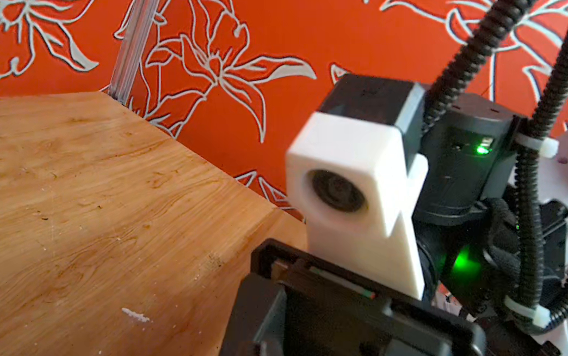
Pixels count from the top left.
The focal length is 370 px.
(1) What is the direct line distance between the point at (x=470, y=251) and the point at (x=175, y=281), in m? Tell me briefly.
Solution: Taking depth into account, the point at (x=470, y=251) and the point at (x=175, y=281) are 0.307 metres apart.
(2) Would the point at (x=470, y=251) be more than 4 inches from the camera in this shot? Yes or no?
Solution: Yes.
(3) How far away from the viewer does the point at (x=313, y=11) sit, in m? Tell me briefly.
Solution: The point at (x=313, y=11) sits 0.682 metres from the camera.
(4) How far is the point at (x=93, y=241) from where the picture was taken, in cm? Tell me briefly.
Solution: The point at (x=93, y=241) has a depth from the camera of 40.6 centimetres.
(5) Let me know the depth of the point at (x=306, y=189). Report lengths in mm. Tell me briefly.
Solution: Looking through the camera, the point at (x=306, y=189) is about 127 millimetres away.
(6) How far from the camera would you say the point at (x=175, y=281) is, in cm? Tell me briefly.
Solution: The distance from the camera to the point at (x=175, y=281) is 42.0 centimetres.
